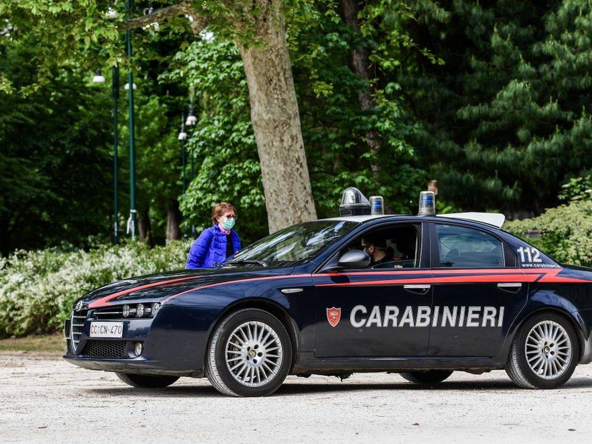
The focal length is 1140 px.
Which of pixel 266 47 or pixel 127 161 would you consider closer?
pixel 266 47

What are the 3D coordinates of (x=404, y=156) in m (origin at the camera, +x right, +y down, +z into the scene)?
(2.79, -1.69, 29.20)

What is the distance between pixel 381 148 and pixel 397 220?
1961 centimetres

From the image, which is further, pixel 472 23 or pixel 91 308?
pixel 472 23

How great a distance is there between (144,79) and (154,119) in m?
4.70

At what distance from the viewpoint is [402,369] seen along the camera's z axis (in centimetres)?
992

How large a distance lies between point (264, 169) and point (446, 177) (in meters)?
13.0

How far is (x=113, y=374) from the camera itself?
1240 cm

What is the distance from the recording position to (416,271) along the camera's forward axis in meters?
10.0

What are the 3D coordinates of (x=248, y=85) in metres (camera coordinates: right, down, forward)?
(-0.71, -2.06, 17.08)

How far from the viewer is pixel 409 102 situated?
32.3 m

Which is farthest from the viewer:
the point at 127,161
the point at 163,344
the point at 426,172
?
the point at 127,161

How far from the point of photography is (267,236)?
11.0 meters

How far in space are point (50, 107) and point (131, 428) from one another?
130 ft

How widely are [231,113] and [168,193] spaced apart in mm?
22005

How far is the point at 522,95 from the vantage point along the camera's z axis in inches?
1142

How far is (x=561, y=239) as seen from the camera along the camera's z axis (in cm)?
2194

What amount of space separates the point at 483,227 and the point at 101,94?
39061mm

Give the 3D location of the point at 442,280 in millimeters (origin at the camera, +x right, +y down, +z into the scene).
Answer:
(1293, 516, 10037)

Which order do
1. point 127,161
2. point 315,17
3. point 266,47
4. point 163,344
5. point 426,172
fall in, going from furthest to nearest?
point 127,161 → point 426,172 → point 315,17 → point 266,47 → point 163,344

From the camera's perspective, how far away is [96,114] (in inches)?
1829

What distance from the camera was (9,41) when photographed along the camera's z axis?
19.5 meters

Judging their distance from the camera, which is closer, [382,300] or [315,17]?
[382,300]
